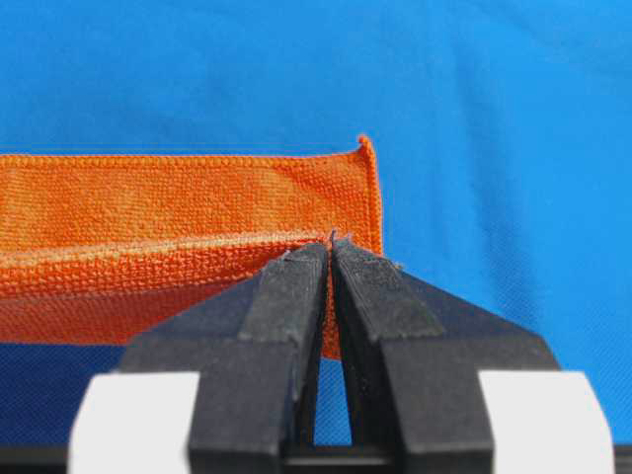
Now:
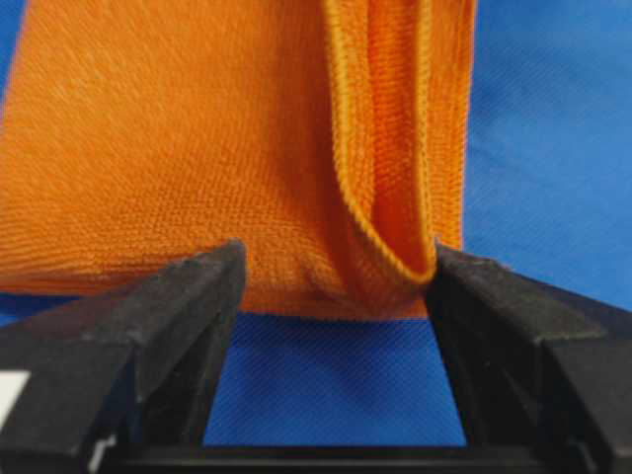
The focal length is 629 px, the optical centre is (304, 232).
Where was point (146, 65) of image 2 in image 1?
out of view
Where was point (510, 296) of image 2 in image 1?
on the gripper
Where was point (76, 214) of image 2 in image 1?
out of view
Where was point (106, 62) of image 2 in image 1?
out of view
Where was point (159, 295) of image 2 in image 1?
on the gripper
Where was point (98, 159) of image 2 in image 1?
out of view
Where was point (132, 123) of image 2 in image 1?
out of view
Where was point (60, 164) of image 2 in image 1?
out of view
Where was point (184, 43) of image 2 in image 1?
out of view
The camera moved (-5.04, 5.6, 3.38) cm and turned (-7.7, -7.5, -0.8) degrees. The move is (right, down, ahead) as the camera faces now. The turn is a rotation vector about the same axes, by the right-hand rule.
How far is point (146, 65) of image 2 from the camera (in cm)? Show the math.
Match in image 1: out of view, so can't triangulate
Estimated depth ≈ 19.0 cm
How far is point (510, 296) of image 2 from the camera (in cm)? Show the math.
Match in image 1: it moves with the camera, so can't triangulate
Estimated depth ≈ 10.6 cm
